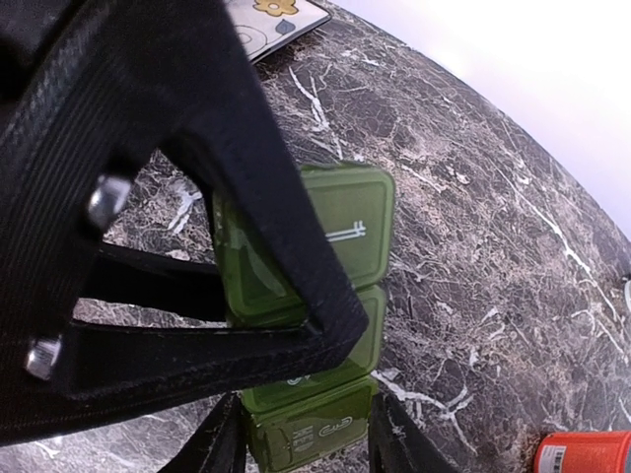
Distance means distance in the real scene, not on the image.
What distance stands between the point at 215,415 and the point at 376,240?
0.060 metres

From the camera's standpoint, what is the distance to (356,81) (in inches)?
12.10

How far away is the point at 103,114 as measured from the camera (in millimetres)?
24

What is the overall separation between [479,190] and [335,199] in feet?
0.928

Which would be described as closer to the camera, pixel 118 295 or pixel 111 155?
pixel 111 155

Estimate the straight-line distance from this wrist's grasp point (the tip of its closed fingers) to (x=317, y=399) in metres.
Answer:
0.013

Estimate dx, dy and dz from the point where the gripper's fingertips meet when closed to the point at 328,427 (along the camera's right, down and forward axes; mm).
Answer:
(6, 3, -6)

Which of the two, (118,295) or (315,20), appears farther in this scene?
(315,20)

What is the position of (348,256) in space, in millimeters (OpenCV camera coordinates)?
(9, 4, 72)

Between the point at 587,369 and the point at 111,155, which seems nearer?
the point at 111,155

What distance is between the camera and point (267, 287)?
0.209 feet

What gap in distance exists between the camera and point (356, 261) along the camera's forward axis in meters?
0.074

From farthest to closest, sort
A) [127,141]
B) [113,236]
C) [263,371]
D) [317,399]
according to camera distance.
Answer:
[113,236], [317,399], [263,371], [127,141]

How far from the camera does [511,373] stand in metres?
0.229

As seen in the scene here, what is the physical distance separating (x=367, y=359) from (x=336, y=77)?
0.286m

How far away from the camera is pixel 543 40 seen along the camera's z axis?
293 mm

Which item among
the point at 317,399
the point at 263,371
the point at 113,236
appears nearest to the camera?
the point at 263,371

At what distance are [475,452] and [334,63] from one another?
370 mm

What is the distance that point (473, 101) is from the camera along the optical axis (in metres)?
0.359

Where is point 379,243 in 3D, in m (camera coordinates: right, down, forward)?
(0.017, 0.002, 0.076)

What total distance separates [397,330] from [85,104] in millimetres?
226

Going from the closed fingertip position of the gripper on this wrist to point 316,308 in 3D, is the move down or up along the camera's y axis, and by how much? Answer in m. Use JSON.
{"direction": "up", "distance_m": 0.039}

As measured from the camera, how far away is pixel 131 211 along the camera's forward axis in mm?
202

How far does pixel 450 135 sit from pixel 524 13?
0.200 m

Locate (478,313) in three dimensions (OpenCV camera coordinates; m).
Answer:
(0.138, 0.061, 0.242)

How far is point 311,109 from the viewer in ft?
0.903

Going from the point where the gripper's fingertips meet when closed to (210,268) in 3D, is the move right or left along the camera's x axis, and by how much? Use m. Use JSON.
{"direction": "left", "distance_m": 0.027}
